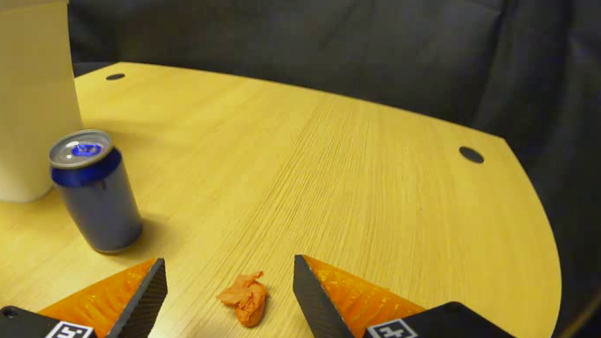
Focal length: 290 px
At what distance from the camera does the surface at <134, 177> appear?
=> In this image, the depth of the surface at <134, 177> is roughly 0.28 meters.
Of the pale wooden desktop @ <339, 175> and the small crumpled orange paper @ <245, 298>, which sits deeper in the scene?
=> Of the pair the pale wooden desktop @ <339, 175> and the small crumpled orange paper @ <245, 298>, the one farther out is the pale wooden desktop.
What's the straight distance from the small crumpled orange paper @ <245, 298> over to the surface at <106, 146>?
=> The segment joining the small crumpled orange paper @ <245, 298> and the surface at <106, 146> has a length of 0.15 meters.
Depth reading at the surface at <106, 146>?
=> The z-distance from the camera to the surface at <106, 146> is 0.15 meters.
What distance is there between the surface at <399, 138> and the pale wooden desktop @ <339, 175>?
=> Straight-line distance, the surface at <399, 138> to the pale wooden desktop @ <339, 175>: 0.19 meters.
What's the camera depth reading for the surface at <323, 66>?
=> From the lens, the surface at <323, 66> is about 0.67 meters away.
